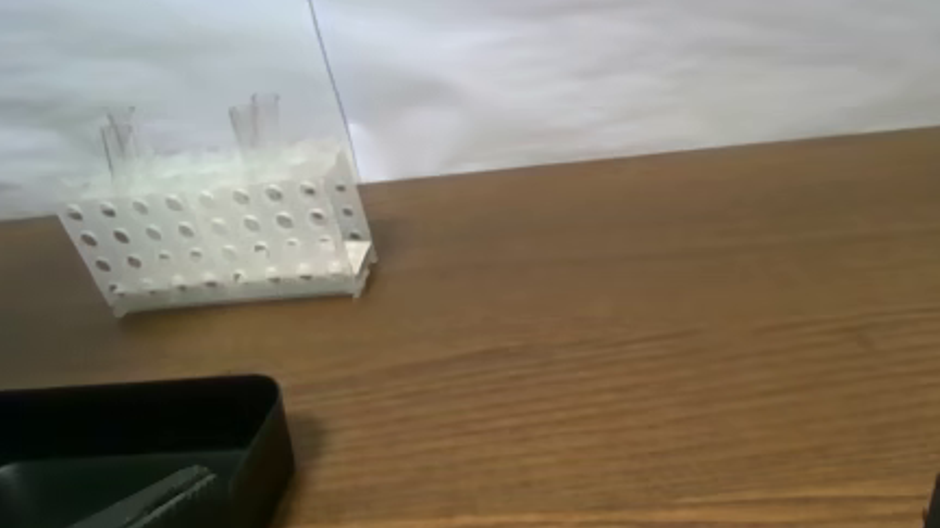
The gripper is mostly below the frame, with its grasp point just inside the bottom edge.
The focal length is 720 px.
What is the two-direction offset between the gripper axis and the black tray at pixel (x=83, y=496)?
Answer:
0.244 metres to the left / 0.176 metres down
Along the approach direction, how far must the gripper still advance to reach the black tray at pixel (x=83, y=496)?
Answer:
about 0.179 metres
